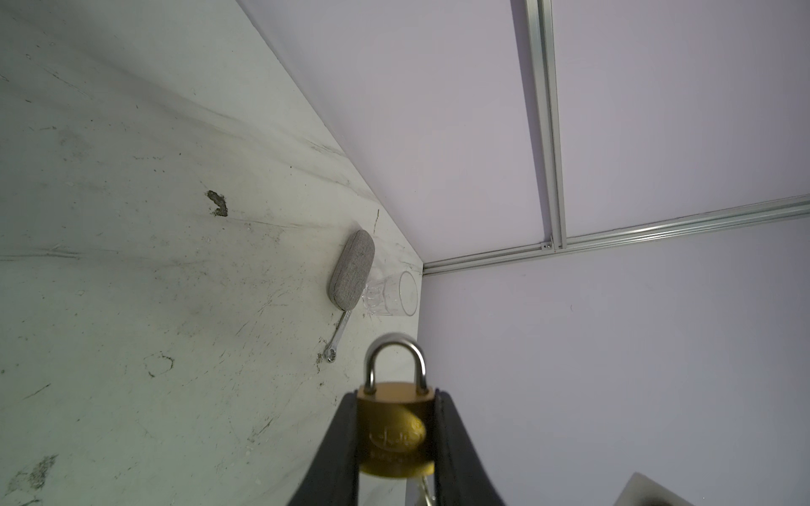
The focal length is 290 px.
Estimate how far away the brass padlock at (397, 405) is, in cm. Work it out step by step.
Real size ≈ 2.2 cm
Opposite edges: (357, 405), (433, 405)
Size in the image = 433 - 357 = 76 px
Distance = focal length * real size / size in the image = 290 * 2.2 / 76 = 8.4 cm
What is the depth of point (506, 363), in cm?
71.2
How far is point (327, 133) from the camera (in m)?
0.561
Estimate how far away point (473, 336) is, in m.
0.780
